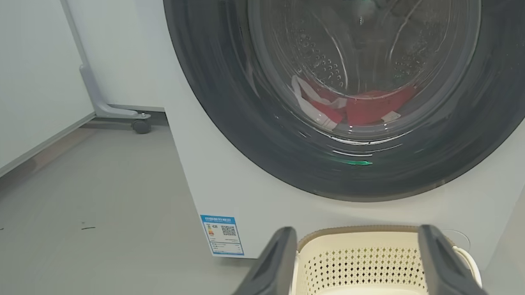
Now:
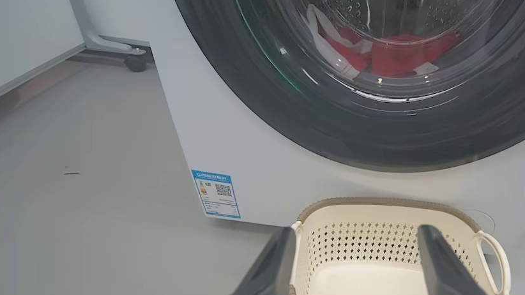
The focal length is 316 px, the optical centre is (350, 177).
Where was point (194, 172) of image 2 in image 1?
[202, 217]
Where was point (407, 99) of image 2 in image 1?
[379, 141]
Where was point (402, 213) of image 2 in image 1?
[386, 237]
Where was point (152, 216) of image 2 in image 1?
[164, 261]
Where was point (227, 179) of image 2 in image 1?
[232, 220]
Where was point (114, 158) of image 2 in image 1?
[127, 212]
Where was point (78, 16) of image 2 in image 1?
[89, 89]
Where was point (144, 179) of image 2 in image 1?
[154, 228]
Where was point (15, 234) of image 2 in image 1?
[40, 286]
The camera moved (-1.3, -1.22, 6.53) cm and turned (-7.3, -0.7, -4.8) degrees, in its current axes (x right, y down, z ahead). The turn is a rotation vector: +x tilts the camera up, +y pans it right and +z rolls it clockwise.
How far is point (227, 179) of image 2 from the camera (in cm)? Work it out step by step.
Match in image 1: (232, 220)
Lens distortion: small
With the camera's turn undone = (232, 220) rotated by (7.3, 0.7, 4.8) degrees = (236, 170)
Disparity in x = 236 − 227 = 9 px, too small to triangulate
Depth ≈ 41.1 cm
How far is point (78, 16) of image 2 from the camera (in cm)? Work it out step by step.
Match in image 1: (89, 89)
Lens distortion: too large to triangulate
Depth ≈ 67.3 cm
